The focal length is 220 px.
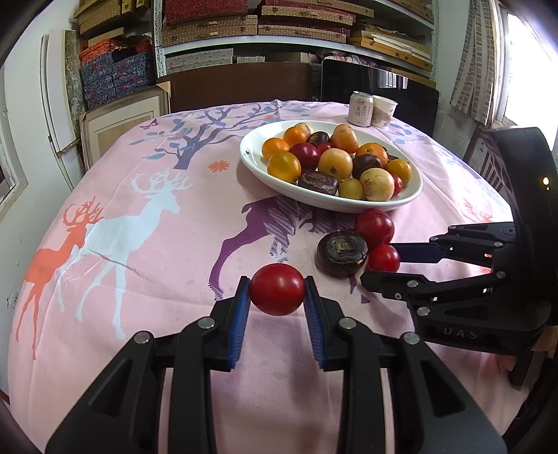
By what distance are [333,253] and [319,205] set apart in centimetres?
5.9

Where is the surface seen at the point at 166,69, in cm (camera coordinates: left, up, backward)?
(63.8, 93.1, -86.3)

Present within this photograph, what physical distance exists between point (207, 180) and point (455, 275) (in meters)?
0.321

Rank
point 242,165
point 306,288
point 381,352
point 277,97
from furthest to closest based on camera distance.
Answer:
point 277,97
point 242,165
point 306,288
point 381,352

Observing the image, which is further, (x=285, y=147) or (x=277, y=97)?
(x=277, y=97)

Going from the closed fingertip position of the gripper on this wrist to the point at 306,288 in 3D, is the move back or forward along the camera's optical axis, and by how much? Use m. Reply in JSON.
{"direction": "back", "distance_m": 0.023}

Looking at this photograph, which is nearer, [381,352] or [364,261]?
[381,352]

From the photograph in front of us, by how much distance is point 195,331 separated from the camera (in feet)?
0.222

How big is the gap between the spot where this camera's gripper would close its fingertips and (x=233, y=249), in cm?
7.3

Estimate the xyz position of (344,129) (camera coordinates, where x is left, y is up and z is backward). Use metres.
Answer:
(-0.091, 0.134, -0.253)

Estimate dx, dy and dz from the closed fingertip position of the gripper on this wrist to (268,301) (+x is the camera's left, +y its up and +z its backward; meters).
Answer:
(0.004, -0.001, 0.027)

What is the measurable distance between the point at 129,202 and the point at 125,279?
0.399 ft

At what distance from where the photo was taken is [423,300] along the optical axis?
9.9 centimetres

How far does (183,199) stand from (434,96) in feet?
5.832

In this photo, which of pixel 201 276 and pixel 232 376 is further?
pixel 201 276

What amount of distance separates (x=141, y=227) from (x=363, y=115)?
0.541 meters

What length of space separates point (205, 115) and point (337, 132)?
0.417 meters

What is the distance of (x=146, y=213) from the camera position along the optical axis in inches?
8.52

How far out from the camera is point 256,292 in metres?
0.106

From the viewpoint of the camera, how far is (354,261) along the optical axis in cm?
15.8

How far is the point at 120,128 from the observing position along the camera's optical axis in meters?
0.902

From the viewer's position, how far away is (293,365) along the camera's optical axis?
0.119m

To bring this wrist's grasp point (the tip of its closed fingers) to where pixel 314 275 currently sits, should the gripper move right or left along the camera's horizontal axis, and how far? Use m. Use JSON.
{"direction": "right", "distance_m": 0.032}

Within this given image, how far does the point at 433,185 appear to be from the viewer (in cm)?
28.3

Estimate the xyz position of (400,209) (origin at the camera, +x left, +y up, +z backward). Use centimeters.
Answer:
(-15.9, 2.7, -24.0)

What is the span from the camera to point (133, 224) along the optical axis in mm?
201

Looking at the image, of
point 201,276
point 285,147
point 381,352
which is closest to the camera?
point 381,352
